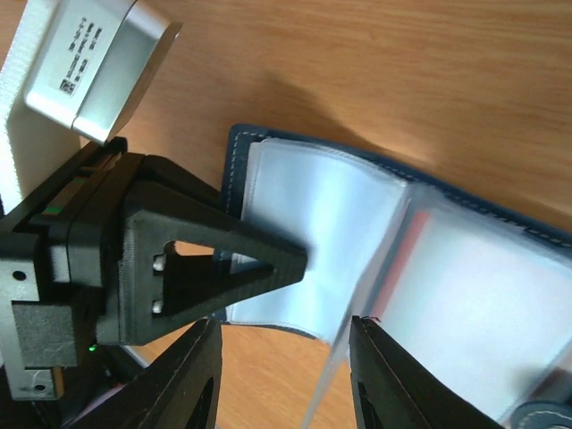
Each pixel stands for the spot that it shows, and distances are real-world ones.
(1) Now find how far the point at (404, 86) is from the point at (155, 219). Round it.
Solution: about 10 cm
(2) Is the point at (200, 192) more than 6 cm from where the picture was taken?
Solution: yes
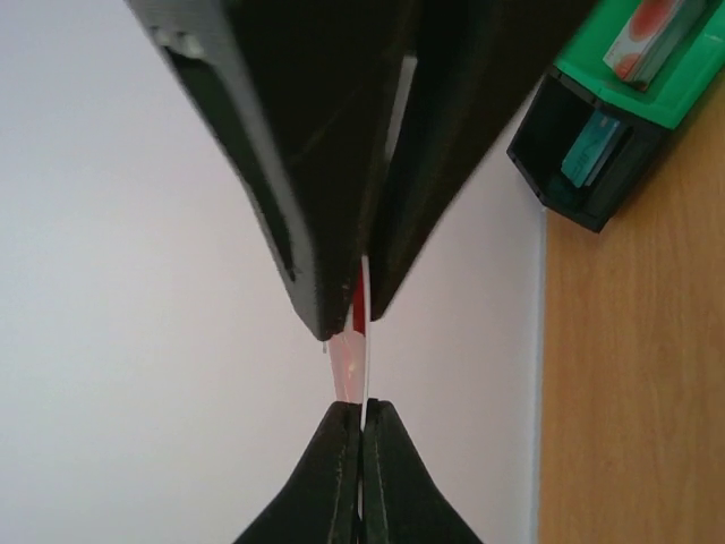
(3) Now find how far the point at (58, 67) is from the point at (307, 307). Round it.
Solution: about 63 cm
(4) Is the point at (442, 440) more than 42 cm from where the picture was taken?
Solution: yes
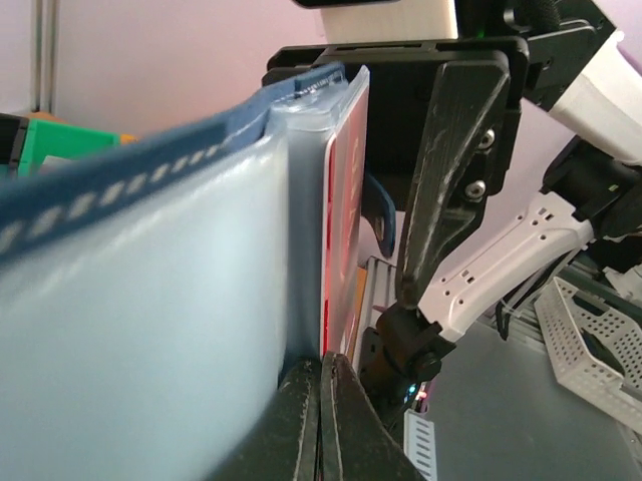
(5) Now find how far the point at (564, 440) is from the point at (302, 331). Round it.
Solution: about 70 cm
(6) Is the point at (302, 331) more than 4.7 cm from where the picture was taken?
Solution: yes
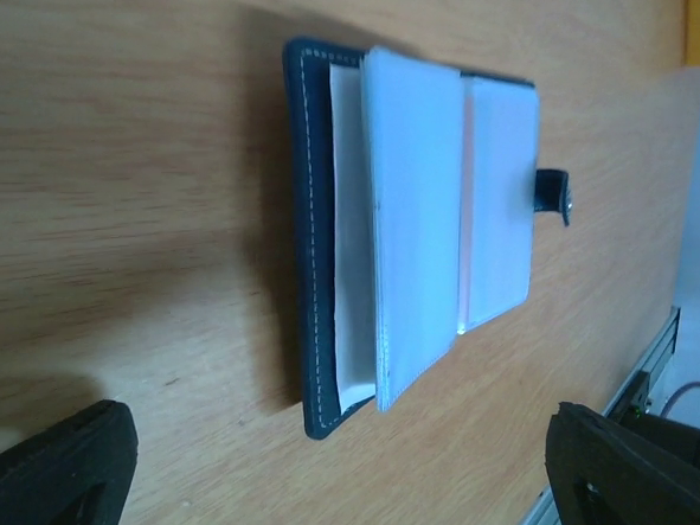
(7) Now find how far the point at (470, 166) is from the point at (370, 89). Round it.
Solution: about 7 cm
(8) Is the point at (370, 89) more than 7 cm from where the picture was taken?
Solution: yes
